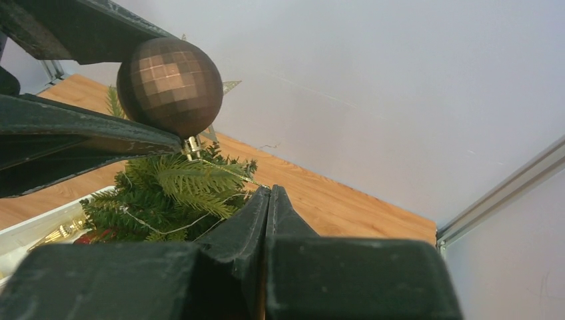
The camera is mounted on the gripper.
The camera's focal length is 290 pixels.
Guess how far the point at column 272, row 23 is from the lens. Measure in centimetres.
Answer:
53.1 cm.
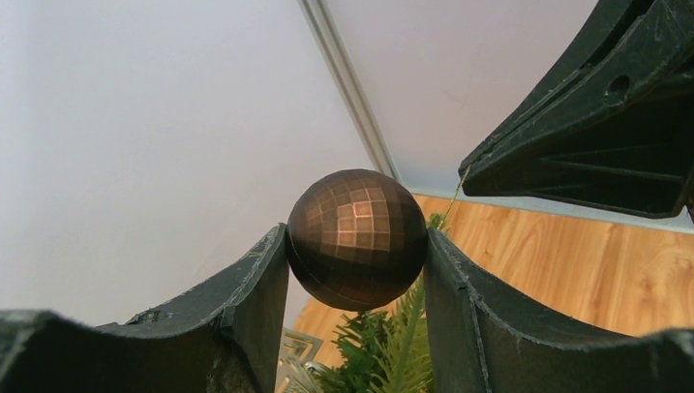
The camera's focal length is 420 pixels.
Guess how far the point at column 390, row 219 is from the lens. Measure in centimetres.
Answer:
12.7 cm.
